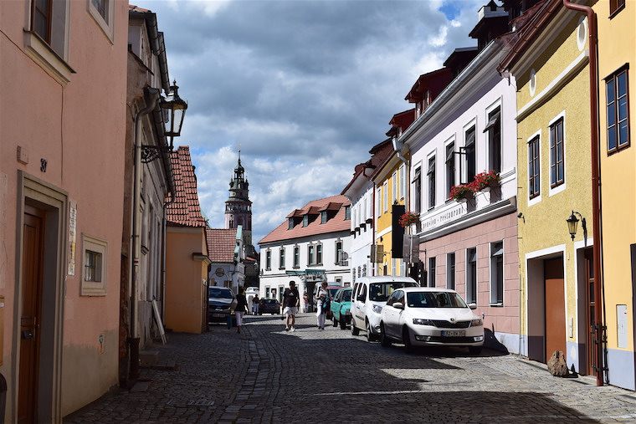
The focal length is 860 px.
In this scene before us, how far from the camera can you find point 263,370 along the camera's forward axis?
15891mm

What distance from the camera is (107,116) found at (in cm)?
1111

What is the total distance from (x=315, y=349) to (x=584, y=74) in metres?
9.40

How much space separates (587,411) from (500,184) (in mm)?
10953

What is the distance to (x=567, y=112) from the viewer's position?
51.1 feet

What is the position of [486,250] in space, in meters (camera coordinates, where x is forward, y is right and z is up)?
(21.81, 4.30, -0.98)

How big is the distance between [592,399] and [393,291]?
38.3 feet

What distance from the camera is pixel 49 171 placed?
837 centimetres

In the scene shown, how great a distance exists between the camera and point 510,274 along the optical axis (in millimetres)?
19641

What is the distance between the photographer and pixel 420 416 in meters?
9.73

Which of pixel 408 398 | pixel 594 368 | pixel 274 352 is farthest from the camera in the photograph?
pixel 274 352

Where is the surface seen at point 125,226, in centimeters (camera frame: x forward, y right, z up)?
(1386, -312, -23)

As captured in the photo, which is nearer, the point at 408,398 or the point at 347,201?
the point at 408,398

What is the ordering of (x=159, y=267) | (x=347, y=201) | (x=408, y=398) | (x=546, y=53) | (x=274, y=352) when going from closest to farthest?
(x=408, y=398) < (x=546, y=53) < (x=274, y=352) < (x=159, y=267) < (x=347, y=201)

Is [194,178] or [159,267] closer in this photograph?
[159,267]

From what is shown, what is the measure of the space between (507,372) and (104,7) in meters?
9.35

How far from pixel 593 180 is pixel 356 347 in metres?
9.30

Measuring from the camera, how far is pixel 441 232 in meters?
26.6

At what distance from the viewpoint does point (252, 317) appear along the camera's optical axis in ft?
169

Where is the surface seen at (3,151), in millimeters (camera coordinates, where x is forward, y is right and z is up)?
(7012, -2575, 494)

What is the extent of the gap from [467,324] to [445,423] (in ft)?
32.4

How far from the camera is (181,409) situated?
1045 centimetres

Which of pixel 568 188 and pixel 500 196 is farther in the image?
pixel 500 196
